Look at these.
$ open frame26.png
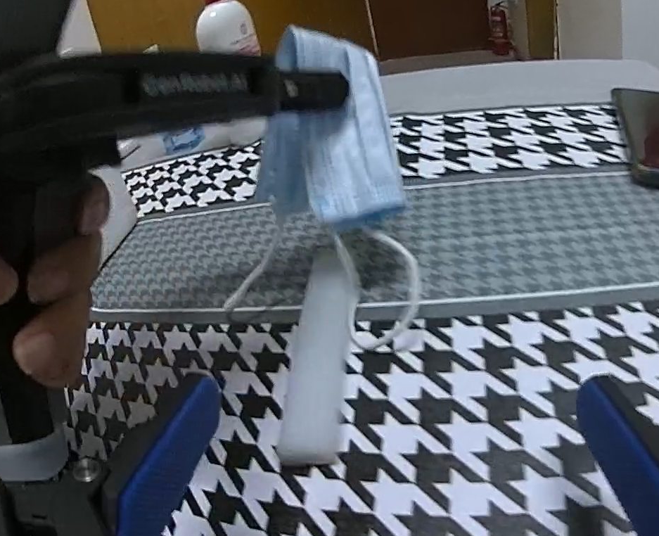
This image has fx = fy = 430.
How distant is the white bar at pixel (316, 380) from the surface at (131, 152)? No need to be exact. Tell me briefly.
roughly 0.51 m
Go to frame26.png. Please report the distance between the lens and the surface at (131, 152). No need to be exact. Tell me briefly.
The camera is 0.54 m from the surface at (131, 152).
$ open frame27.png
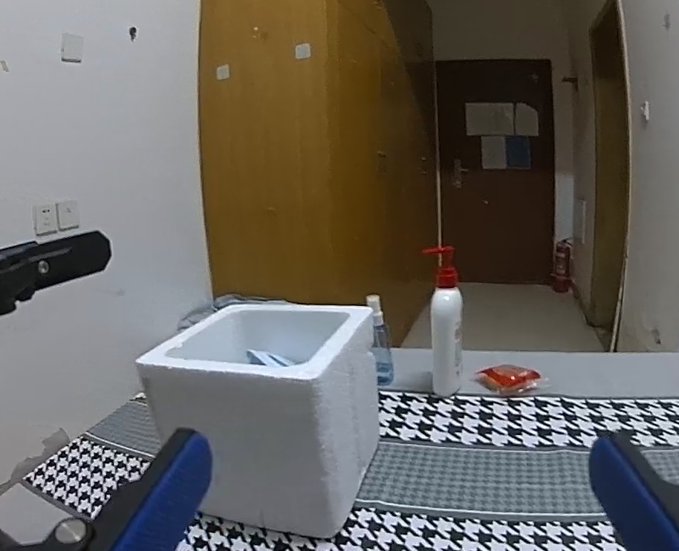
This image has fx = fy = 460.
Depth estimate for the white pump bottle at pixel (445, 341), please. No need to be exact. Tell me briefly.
Roughly 0.57 m.
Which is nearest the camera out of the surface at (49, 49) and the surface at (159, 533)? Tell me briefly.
The surface at (159, 533), by the look of it.
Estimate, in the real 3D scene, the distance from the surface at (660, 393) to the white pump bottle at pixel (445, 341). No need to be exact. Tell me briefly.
Close to 0.33 m.
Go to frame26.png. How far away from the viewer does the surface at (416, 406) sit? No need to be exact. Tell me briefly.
Roughly 0.15 m.
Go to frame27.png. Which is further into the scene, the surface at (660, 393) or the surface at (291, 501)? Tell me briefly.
The surface at (660, 393) is more distant.
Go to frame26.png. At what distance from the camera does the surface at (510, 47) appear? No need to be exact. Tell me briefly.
2.99 m, roughly.
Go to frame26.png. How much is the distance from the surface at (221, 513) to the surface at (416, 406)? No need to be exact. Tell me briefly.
I'd say 0.08 m.
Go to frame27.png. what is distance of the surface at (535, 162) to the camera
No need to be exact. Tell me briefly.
Roughly 3.63 m.
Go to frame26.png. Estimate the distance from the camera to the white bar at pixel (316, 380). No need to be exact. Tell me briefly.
It's roughly 0.16 m from the lens.
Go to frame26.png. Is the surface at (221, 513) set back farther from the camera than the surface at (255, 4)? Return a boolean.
false
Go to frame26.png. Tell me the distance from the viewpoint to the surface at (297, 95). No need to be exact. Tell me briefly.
Roughly 0.16 m from the viewpoint.
